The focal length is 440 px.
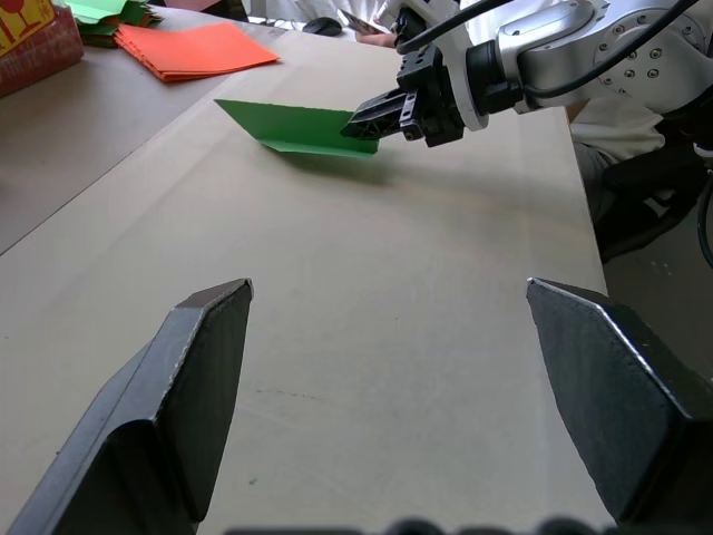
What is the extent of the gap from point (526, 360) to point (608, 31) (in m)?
0.21

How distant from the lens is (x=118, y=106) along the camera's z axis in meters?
0.46

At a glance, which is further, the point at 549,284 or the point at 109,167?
the point at 109,167

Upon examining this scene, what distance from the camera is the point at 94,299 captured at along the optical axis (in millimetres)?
269

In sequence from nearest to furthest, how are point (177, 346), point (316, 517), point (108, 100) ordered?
point (177, 346)
point (316, 517)
point (108, 100)

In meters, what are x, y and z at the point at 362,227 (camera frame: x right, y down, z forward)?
(0.005, -0.029, 0.338)

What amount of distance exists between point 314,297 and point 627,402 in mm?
226

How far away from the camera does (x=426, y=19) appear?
29.0 cm

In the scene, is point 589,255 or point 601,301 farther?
point 589,255

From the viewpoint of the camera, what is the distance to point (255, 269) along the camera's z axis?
298 mm

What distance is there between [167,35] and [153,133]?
0.22 m

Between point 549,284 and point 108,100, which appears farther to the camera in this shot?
point 108,100

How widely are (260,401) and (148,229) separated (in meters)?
0.17

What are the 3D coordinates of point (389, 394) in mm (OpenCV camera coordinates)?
(18, 69, 236)

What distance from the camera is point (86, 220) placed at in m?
0.32

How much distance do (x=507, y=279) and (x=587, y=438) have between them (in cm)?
23.9

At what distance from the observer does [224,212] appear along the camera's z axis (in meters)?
0.34

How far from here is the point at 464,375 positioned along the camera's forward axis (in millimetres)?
248

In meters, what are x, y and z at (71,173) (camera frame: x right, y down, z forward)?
(-0.240, -0.078, 0.366)

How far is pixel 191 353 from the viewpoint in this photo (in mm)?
68

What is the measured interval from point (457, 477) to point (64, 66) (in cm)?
55.6

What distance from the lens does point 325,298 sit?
0.28 metres

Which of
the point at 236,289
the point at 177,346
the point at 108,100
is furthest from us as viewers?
the point at 108,100
